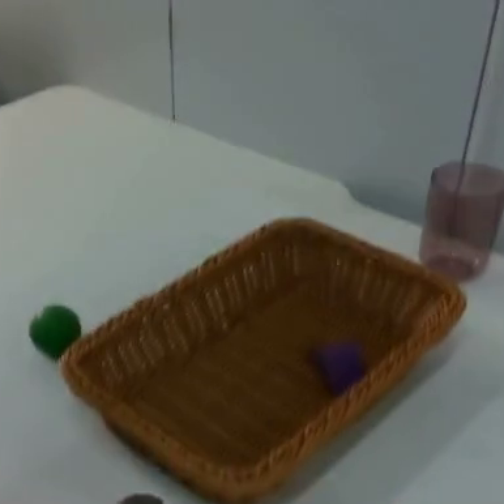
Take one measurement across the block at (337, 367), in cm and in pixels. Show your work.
True size: about 3.3 cm
Edge pixels: (321, 373), (363, 359)
Size in the image = sqrt((363 - 321)^2 + (373 - 359)^2) = 44 px
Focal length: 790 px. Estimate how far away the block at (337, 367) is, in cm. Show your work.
Depth = focal length * true size / size in the image = 790 * 3.3 / 44 = 59.2 cm
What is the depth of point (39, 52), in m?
1.222
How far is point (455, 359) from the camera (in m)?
0.668
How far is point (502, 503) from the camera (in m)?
0.545
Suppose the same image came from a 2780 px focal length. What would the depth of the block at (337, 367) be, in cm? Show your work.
Depth = focal length * true size / size in the image = 2780 * 3.3 / 44 = 208.5 cm
